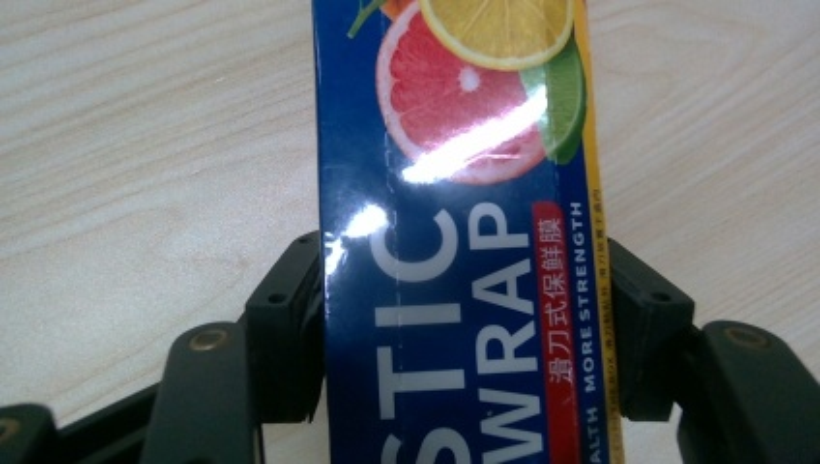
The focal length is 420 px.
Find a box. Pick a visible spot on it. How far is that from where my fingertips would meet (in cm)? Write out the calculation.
Where the fingertips would meet: at (446, 260), depth ≈ 11.4 cm
Box: at (470, 343), depth ≈ 6.1 cm
Ahead = object depth − fingertip depth = 6.1 − 11.4 = -5.3 cm
Right of the fingertips ≈ -0.1 cm
Down from the fingertips ≈ 0.9 cm
Total distance = √(ahead² + right² + down²) = √((-5.3)² + (-0.1)² + 0.9²) = 5.4 cm
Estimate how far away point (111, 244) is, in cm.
11.2
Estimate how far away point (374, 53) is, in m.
0.064
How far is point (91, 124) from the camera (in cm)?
11.3
